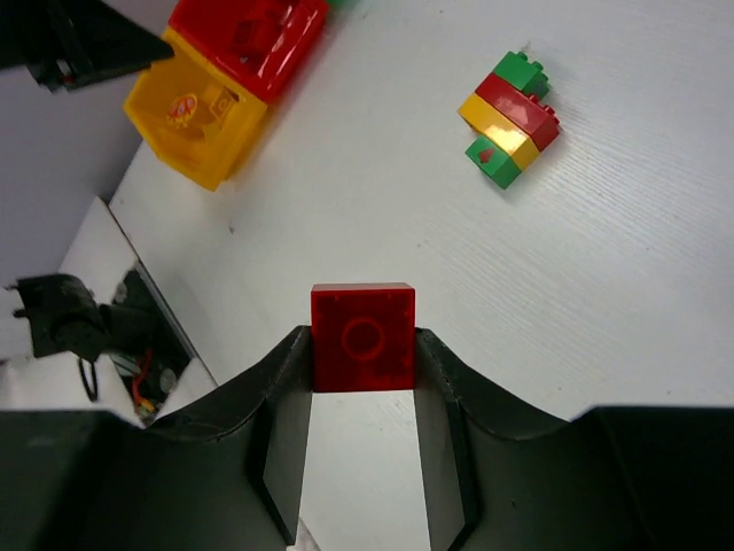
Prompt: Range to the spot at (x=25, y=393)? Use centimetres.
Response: The spot at (x=25, y=393) sits about 76.9 cm away.

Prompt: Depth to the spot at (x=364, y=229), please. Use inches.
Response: Its depth is about 16.7 in.

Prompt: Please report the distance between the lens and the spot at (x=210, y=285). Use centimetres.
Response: The spot at (x=210, y=285) sits about 53.8 cm away.

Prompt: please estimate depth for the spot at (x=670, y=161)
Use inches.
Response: Somewhere near 11.5 in.

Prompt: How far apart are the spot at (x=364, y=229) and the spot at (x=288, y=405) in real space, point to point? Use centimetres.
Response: I get 33.2 cm.

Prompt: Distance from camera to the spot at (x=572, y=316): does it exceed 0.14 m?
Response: Yes

